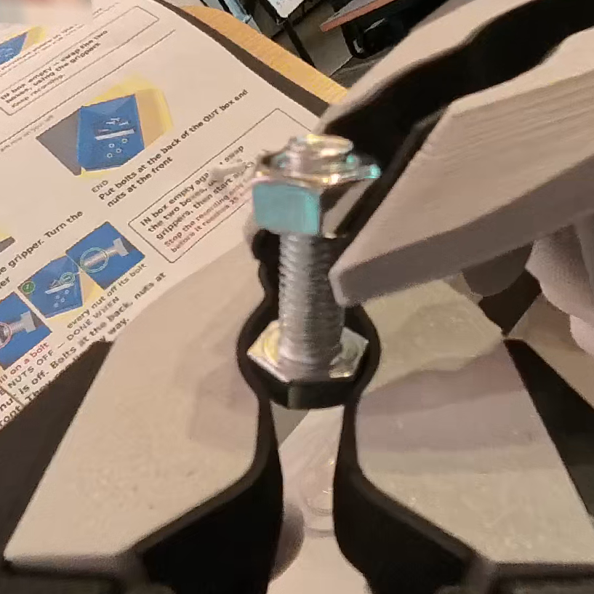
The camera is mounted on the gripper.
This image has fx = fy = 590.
How far is the silver bolt @ (x=304, y=292) from me, looking through this camera?
a: 3 inches
b: 6 inches
a
How much distance separates the camera from point (x=281, y=566)?
a: 14 inches
b: 26 inches
a
Is it the case that the hex nut @ (x=290, y=208) is closer to the camera than point (x=482, y=284)?
a: No
b: Yes
b
